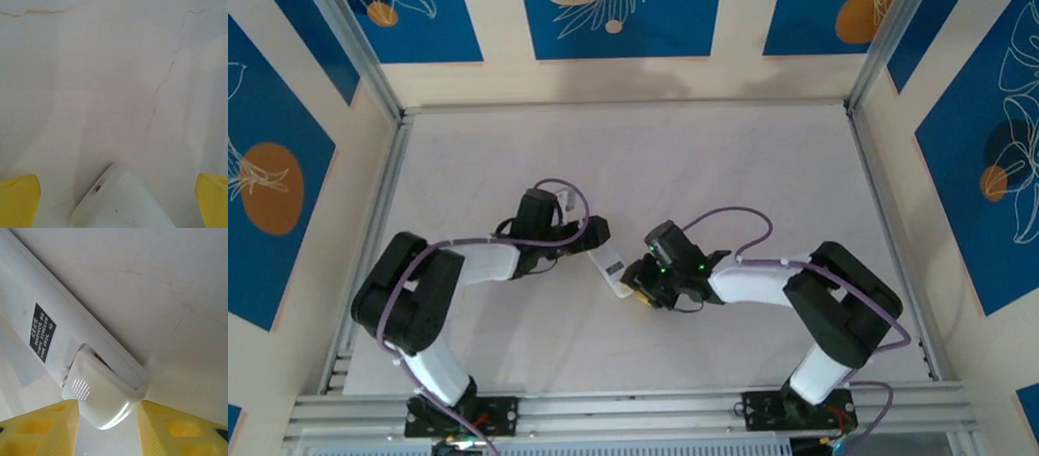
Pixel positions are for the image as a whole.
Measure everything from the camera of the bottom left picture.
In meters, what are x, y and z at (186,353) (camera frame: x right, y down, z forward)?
(0.029, 0.004, 0.074)

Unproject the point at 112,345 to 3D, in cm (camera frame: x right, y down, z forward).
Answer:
(-0.1, 0.2, 8.3)

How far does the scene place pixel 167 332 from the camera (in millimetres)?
76

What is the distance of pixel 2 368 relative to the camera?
9.99 inches

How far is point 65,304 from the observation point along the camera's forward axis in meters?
0.088

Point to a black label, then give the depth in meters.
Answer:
(43, 332), 0.099 meters

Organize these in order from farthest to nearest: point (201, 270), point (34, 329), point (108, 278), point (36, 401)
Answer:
1. point (36, 401)
2. point (34, 329)
3. point (108, 278)
4. point (201, 270)

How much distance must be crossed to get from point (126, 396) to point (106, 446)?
0.095m

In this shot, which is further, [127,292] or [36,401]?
[36,401]

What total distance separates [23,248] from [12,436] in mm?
95

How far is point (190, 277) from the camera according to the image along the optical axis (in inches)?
2.46

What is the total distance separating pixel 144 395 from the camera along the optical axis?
0.265 feet

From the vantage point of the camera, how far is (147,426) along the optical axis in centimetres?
7.7

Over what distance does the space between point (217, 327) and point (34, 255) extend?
4.11 inches

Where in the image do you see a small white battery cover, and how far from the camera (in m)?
(97,392), 0.088 m

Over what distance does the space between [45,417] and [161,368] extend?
52 millimetres

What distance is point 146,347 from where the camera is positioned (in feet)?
0.280

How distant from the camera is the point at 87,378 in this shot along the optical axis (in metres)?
0.089

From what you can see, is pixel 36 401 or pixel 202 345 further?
pixel 36 401
